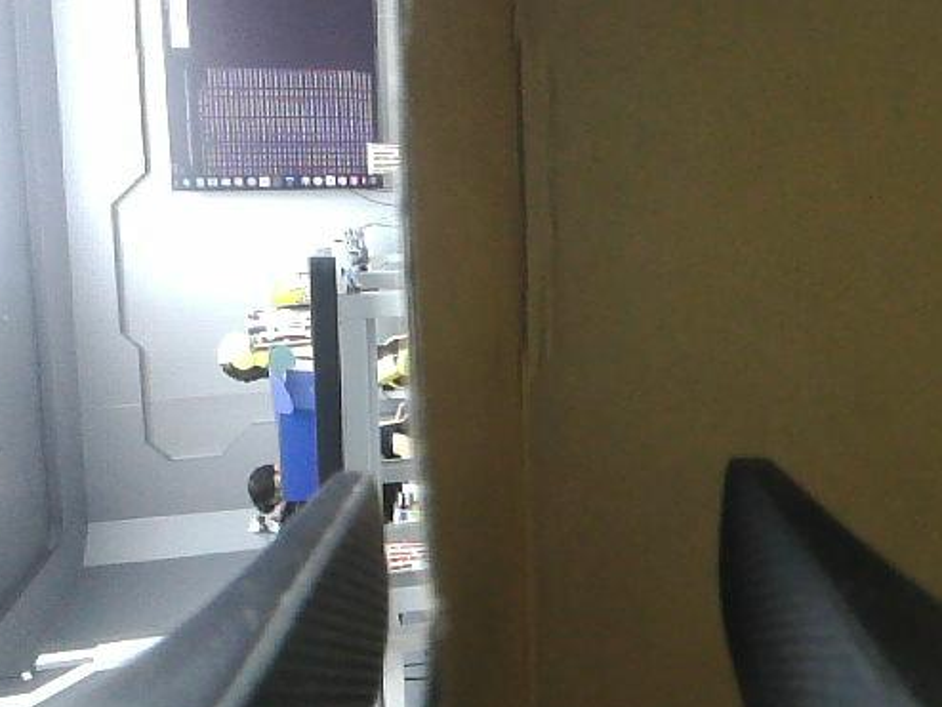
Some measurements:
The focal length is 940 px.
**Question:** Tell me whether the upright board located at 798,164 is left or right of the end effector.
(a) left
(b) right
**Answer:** b

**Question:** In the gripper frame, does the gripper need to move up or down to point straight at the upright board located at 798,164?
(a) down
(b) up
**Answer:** b

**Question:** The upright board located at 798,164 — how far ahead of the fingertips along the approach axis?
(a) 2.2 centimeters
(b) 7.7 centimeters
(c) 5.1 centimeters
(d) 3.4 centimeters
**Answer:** c

